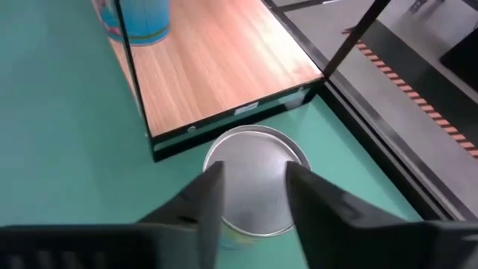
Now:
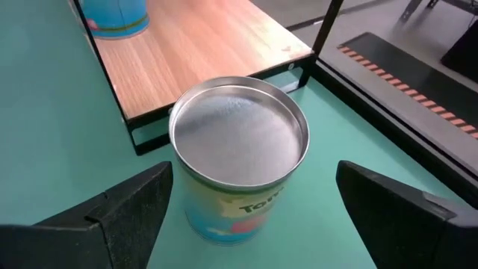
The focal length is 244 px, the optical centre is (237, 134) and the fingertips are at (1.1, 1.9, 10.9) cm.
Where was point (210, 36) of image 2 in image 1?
[228, 50]
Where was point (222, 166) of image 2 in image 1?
[239, 211]
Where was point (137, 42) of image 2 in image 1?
[159, 51]
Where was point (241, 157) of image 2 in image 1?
[253, 205]
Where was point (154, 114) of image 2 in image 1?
[175, 131]
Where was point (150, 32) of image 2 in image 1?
[171, 39]
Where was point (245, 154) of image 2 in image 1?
[256, 203]
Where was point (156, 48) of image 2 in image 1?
[176, 59]
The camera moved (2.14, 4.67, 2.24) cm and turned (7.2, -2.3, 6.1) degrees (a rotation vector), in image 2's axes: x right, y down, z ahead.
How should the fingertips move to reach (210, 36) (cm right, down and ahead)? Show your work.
Match in image 1: (228, 50)
Lens distortion: small
With the camera's turn undone = (228, 50) rotated by (-7.2, 2.3, -6.1) degrees = (231, 84)
Disparity in y = 84 - 36 = 48 px
Pixels from centre = 84 - 134 = -50 px
Depth = (focal length * move down - pixels from centre * move ahead) / disparity = (244 * 4.67 - (-50) * 2.24) / 48 = (1139.48 - (-112)) / 48 = 1251.48 / 48 = 26.1 cm
Right of the camera = (x - centre x) * depth / focal length = (210 - 237) * 26.1 / 244 = -2.9 cm
Down from the camera = (y - centre y) * depth / focal length = (36 - 134) * 26.1 / 244 = -10.5 cm
From the fingertips = (right, down, depth) - fingertips = (-2.9, -10.5, 26.1) - (1.1, 1.9, 10.9) = (-4.0, -12.4, 15.2) cm
Would closing now pinch that exact spot? no
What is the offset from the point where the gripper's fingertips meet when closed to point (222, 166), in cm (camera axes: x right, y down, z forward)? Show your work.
Match in image 1: (239, 211)
Lens distortion: small
With the camera's turn undone = (239, 211) rotated by (-7.2, 2.3, -6.1) degrees = (259, 245)
Disparity in y = 245 - 166 = 79 px
Pixels from centre = 245 - 134 = 111 px
Depth = (focal length * move down - pixels from centre * move ahead) / disparity = (244 * 4.67 - 111 * 2.24) / 79 = (1139.48 - 248.64) / 79 = 890.84 / 79 = 11.3 cm
Right of the camera = (x - centre x) * depth / focal length = (222 - 237) * 11.3 / 244 = -0.7 cm
Down from the camera = (y - centre y) * depth / focal length = (166 - 134) * 11.3 / 244 = 1.5 cm
From the fingertips = (right, down, depth) - fingertips = (-0.7, 1.5, 11.3) - (1.1, 1.9, 10.9) = (-1.8, -0.4, 0.4) cm
Would closing now pinch that exact spot? yes
